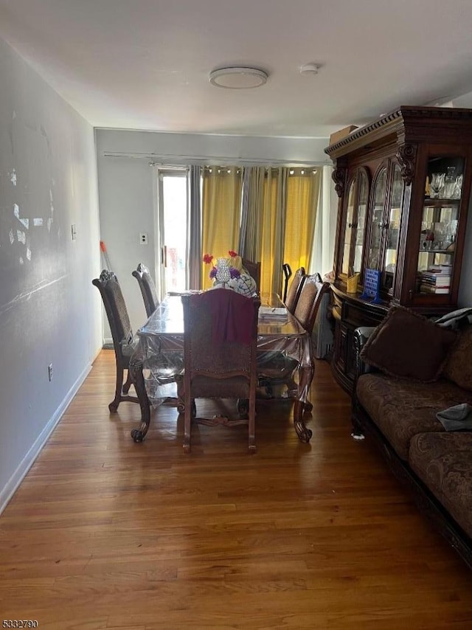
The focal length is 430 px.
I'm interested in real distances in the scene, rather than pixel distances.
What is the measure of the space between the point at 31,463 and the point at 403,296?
271 centimetres

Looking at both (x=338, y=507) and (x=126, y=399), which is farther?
(x=126, y=399)

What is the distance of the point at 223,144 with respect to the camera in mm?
4793

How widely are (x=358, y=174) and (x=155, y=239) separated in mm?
2319

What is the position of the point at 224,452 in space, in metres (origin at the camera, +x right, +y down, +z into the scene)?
(-0.07, 0.89, 2.77)

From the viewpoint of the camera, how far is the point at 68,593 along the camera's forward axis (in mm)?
1690

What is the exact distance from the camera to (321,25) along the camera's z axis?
79.4 inches

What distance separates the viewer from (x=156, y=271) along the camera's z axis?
5.02 m

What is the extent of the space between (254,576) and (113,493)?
0.92 metres

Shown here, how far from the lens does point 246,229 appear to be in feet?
16.1

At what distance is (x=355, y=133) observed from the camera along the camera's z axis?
11.5 ft

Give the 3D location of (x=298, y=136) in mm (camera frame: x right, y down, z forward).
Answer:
(702, -2005, 4812)

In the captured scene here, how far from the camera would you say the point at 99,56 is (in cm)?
245

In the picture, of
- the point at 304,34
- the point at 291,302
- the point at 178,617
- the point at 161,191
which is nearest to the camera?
the point at 178,617

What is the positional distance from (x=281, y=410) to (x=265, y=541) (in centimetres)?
147

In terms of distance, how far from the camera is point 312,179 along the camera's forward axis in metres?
4.91

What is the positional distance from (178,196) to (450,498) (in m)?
4.13

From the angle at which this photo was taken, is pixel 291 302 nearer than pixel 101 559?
No

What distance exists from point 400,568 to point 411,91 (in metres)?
2.98

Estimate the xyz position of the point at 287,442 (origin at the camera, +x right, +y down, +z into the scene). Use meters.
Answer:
(0.35, 0.87, 2.90)

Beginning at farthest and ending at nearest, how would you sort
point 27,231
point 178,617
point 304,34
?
1. point 27,231
2. point 304,34
3. point 178,617

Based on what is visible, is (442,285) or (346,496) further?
(442,285)

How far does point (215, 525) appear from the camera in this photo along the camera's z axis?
82.3 inches
